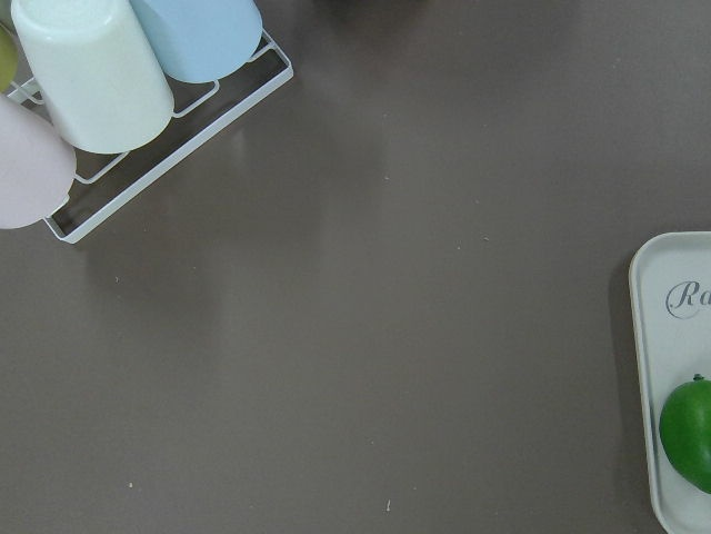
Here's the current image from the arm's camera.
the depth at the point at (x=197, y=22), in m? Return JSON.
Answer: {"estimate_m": 0.301}
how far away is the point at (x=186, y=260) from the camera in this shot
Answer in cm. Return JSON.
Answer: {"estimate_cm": 40.1}
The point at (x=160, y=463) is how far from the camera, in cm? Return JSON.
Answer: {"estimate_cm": 37.7}
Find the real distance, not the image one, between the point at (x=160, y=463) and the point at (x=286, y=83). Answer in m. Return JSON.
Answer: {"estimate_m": 0.308}
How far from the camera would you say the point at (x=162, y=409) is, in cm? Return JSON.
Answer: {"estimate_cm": 38.3}
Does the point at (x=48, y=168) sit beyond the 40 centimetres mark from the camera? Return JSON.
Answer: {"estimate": false}
